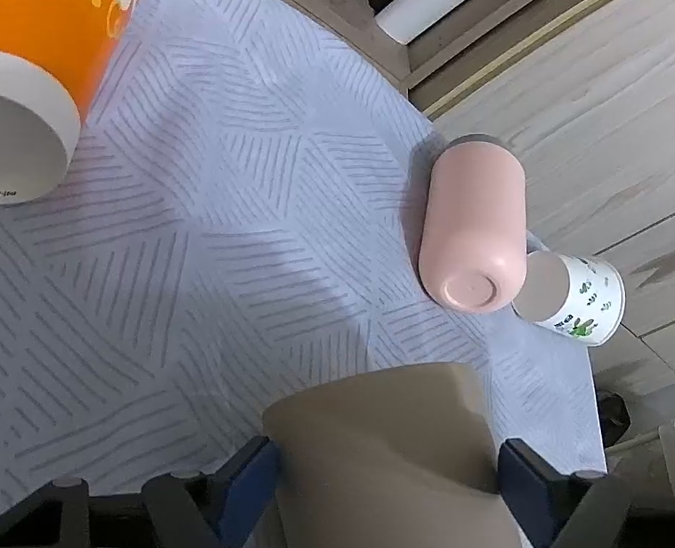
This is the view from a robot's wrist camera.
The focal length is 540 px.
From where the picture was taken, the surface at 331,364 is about 22.1 cm away.
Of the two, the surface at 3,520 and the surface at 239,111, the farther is the surface at 239,111.
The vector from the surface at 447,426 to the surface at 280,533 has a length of 7.5 cm.
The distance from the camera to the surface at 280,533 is 16.7 cm.
